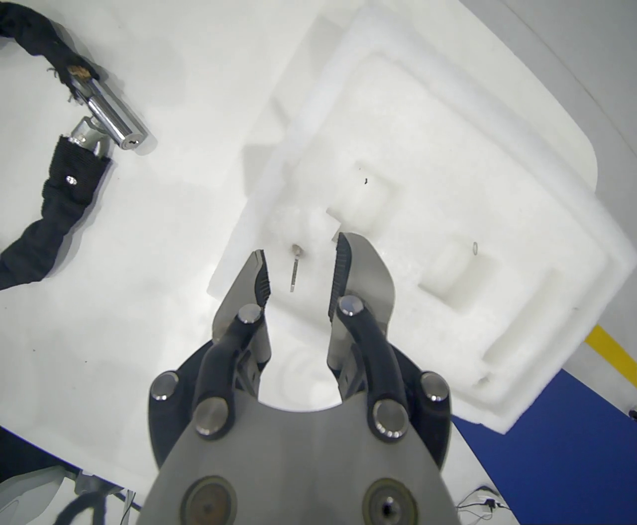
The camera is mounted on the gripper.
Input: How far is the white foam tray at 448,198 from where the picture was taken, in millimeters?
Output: about 161 millimeters
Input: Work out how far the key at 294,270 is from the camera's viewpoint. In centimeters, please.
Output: about 16.6 centimeters
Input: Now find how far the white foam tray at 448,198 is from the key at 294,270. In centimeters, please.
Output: about 11.9 centimeters
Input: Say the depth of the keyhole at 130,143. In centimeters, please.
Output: about 16.2 centimeters
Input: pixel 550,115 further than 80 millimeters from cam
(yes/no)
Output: yes
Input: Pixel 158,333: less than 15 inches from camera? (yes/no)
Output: yes
